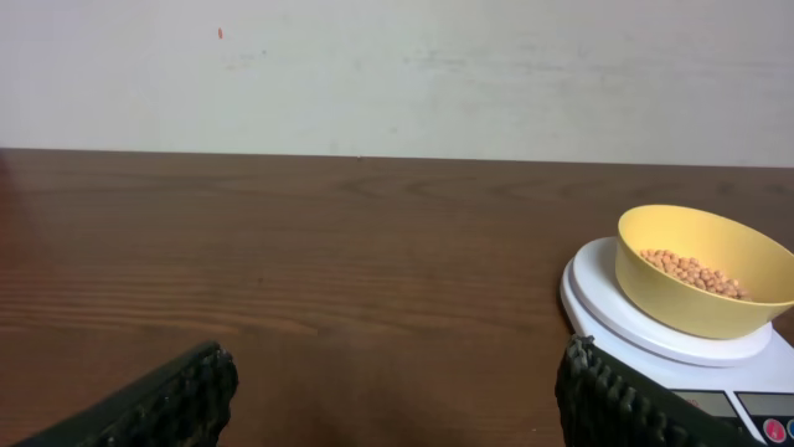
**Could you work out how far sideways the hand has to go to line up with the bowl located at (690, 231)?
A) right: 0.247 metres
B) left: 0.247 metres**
A)

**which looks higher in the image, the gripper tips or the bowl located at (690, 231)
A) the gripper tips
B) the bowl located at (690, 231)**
B)

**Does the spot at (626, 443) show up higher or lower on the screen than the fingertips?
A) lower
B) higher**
A)

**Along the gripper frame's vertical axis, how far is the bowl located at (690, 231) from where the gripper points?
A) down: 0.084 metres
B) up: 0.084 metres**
A)

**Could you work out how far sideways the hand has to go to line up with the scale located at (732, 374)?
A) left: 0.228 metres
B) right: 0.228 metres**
B)

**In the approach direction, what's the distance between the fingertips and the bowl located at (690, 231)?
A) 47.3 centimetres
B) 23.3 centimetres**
B)

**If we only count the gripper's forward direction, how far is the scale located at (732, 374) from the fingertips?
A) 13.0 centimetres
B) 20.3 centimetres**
A)

